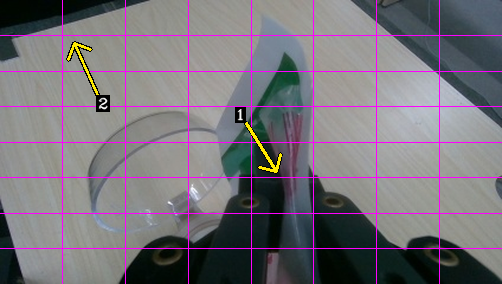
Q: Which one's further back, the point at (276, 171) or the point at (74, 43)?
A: point at (74, 43)
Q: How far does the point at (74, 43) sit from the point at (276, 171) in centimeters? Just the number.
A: 41
